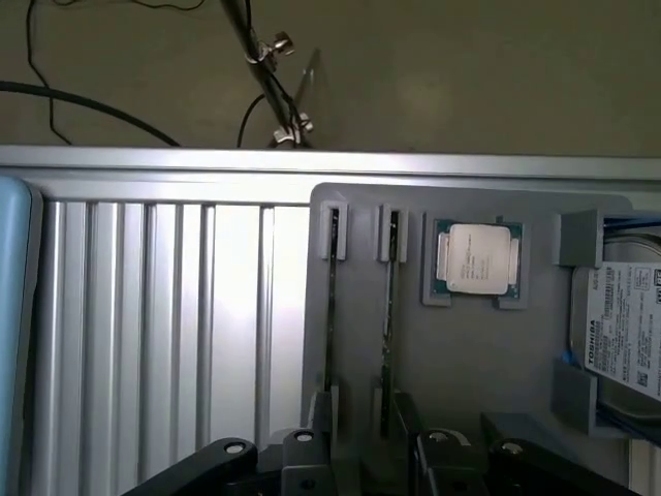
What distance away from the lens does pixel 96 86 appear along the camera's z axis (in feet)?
3.774

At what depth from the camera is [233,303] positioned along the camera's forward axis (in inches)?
10.75

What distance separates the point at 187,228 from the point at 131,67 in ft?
3.670

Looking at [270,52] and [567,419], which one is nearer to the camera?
[567,419]

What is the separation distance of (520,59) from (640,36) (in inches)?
13.72

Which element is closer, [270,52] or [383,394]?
[383,394]

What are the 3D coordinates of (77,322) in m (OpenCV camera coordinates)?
(-0.171, 0.048, 0.273)

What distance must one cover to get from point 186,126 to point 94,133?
266mm

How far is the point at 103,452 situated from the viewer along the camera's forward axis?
27.2 centimetres

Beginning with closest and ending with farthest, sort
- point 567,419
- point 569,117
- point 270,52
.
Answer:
1. point 567,419
2. point 270,52
3. point 569,117

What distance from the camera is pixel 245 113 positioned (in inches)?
44.75

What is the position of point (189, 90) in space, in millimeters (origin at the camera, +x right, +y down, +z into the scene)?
(-397, -460, 1144)

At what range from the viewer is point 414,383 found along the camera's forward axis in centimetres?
26.1

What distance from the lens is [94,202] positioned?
27.5cm

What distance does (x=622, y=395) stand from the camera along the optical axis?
205mm

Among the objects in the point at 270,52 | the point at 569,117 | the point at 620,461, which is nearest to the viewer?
the point at 620,461

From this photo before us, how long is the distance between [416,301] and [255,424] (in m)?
0.135

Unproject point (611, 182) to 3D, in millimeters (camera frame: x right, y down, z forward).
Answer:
(189, -47, 269)

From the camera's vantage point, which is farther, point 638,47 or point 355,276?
point 638,47

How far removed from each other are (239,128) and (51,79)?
22.32 inches

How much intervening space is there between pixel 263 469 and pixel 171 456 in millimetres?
210

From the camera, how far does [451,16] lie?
115.2 centimetres

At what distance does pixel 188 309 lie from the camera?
0.896ft
